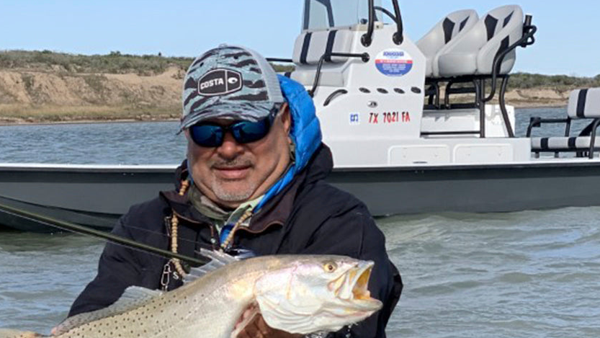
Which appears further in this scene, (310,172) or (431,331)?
(431,331)

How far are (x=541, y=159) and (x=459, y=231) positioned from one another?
86.9 inches

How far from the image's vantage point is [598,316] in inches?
366

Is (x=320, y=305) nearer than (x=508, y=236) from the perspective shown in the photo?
Yes

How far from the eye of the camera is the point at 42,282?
11.3 meters

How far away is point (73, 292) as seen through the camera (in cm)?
1068

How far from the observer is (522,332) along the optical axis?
8833mm

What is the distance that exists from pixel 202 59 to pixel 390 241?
31.5 feet

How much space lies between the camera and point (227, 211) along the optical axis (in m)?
3.62

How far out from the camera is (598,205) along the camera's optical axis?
15.6m

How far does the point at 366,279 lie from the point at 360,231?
51cm

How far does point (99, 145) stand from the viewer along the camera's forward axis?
3744cm

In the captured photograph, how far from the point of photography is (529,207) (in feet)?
49.8

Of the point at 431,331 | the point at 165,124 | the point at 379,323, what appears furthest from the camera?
the point at 165,124

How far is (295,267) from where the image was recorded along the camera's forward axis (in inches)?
113

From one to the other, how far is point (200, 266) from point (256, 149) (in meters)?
0.39

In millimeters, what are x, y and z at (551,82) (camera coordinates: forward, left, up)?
(79059, -15634, 5370)

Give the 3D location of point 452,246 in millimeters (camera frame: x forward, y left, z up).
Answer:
(12907, -1558, -794)

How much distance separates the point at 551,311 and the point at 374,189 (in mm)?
4956

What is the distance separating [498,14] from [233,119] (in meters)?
12.0

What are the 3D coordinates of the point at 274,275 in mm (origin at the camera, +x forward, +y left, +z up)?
(2882, 59, -244)

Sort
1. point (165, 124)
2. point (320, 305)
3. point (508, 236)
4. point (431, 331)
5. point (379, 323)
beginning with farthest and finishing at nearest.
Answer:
point (165, 124)
point (508, 236)
point (431, 331)
point (379, 323)
point (320, 305)
